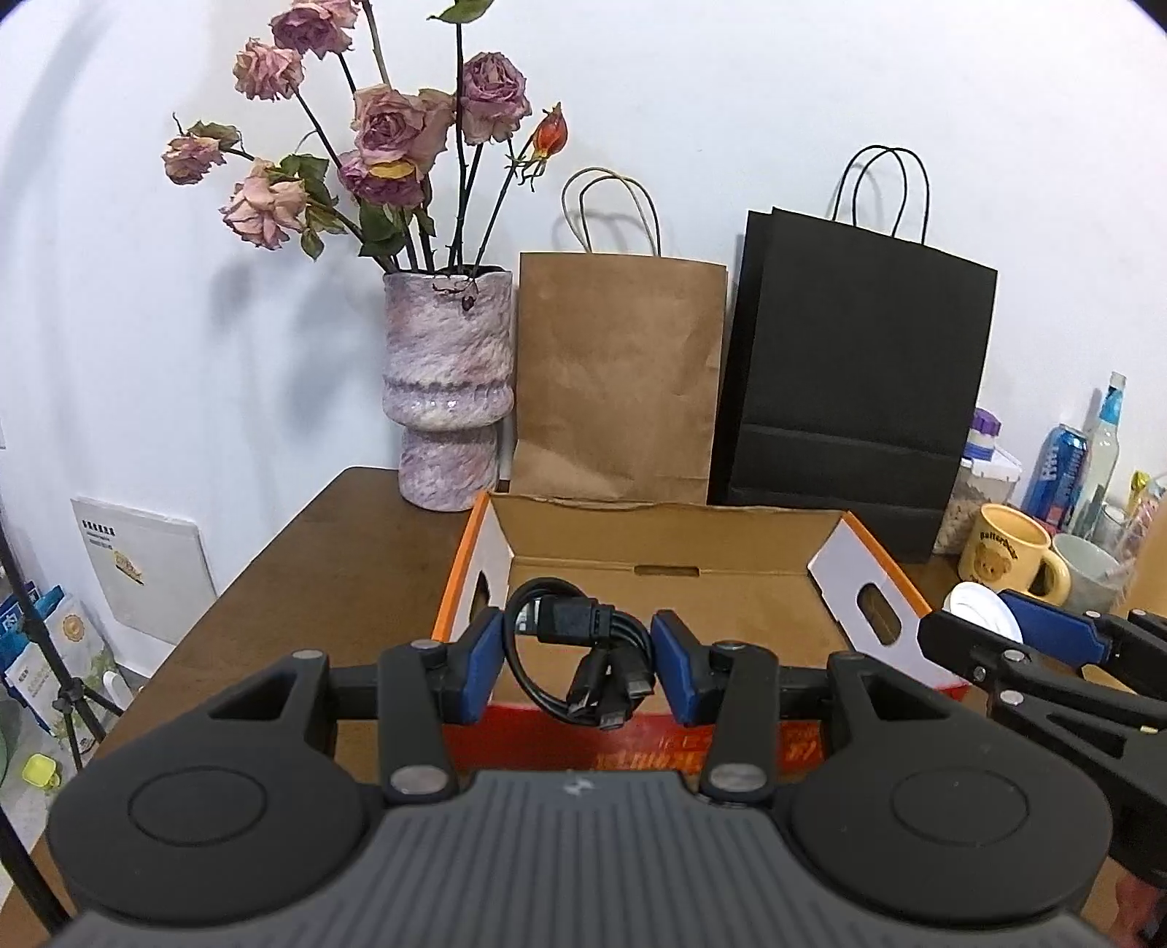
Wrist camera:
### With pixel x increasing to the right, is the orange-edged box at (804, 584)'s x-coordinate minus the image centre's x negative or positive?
positive

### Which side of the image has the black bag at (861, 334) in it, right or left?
right

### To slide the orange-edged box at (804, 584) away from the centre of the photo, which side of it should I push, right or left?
left

